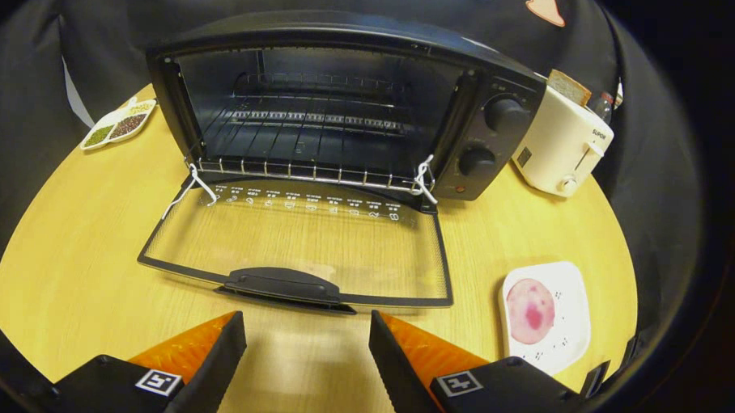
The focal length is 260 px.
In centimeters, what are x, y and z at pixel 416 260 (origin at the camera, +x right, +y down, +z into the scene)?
(5.0, 6.0, 24.9)

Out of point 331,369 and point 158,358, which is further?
point 331,369

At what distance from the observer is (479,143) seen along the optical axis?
0.21m

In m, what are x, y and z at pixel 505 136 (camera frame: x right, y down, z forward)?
(0.127, -0.070, 0.201)

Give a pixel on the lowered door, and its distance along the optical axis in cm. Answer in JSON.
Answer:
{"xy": [295, 238], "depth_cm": 24.7}

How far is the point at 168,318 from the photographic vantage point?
16.2 centimetres

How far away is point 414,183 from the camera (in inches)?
9.81

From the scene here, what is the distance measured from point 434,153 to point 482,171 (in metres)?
0.05

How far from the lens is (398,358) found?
0.318ft

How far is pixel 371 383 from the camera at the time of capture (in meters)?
0.16

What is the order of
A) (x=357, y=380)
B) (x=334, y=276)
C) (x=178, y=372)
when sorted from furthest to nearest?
(x=334, y=276), (x=357, y=380), (x=178, y=372)

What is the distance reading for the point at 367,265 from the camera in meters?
0.24

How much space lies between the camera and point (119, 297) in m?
0.15

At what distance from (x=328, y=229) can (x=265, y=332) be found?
0.427 ft

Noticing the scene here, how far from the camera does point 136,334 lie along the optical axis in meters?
0.14

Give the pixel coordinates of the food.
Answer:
(531, 311)

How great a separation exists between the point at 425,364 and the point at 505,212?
295mm

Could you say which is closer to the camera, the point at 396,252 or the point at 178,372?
the point at 178,372

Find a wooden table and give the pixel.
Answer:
(90, 238)

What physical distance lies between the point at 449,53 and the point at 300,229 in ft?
0.74
